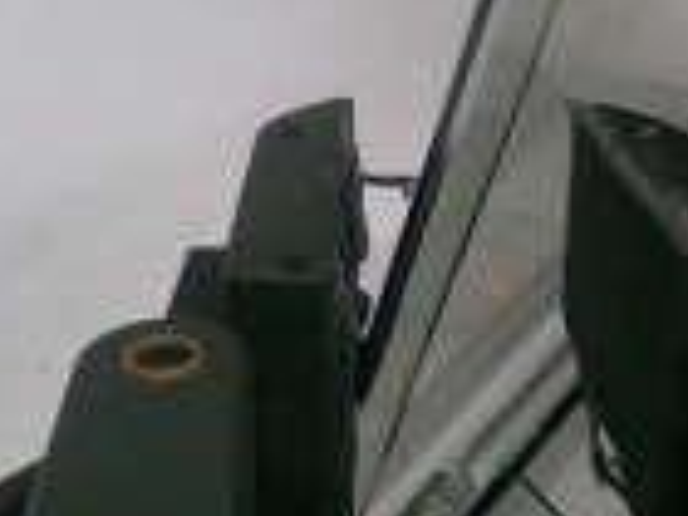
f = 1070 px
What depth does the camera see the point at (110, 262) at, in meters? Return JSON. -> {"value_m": 0.192}
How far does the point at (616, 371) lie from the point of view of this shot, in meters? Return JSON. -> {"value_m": 0.090}
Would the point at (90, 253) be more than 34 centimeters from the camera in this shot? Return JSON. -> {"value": false}
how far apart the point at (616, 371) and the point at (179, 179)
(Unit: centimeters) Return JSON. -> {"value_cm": 13.6}
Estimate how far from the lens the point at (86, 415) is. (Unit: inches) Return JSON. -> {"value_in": 2.7}
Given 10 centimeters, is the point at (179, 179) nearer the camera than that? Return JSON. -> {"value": false}
